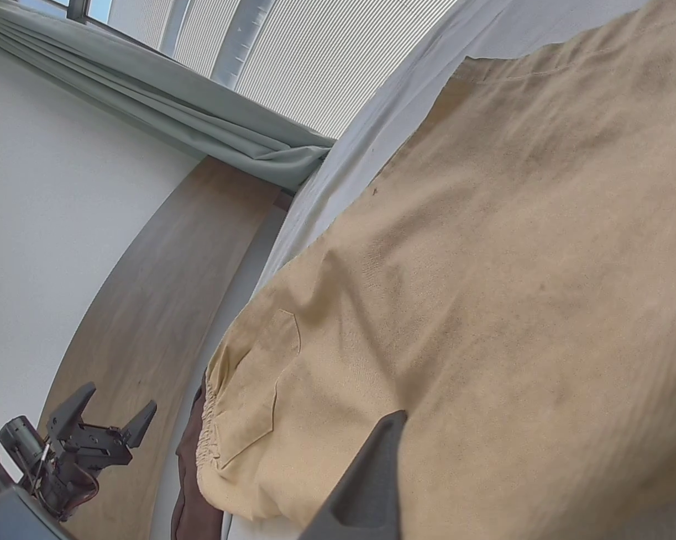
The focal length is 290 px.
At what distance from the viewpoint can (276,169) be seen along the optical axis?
3.878ft

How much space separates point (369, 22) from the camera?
0.811 meters

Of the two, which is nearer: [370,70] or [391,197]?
[391,197]

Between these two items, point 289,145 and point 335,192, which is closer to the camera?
point 335,192

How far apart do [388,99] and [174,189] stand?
996 millimetres

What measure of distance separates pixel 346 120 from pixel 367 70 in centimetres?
22.1

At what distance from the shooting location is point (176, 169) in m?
1.187

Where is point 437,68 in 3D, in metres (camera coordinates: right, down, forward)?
(0.118, -0.268, 0.313)

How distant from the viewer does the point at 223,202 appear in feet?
3.912

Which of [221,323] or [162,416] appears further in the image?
[221,323]

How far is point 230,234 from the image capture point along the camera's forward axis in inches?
45.03

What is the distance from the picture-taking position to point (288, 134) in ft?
3.732

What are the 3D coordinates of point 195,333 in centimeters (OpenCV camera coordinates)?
(-46.5, 20.2, 90.6)

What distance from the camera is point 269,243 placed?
1.211 metres

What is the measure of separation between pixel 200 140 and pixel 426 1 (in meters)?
1.019

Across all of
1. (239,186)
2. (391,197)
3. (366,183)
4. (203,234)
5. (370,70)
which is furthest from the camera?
(239,186)

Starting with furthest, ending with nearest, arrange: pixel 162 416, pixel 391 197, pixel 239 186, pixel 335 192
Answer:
pixel 239 186, pixel 162 416, pixel 335 192, pixel 391 197

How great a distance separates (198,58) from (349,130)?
0.765 m

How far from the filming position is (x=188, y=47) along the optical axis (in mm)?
988

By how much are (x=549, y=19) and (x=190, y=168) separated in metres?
1.388

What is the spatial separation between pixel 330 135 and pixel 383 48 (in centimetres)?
41.7

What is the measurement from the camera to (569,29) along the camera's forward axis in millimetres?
113

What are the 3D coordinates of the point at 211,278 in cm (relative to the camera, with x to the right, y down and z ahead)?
(-45.3, 3.1, 102.3)
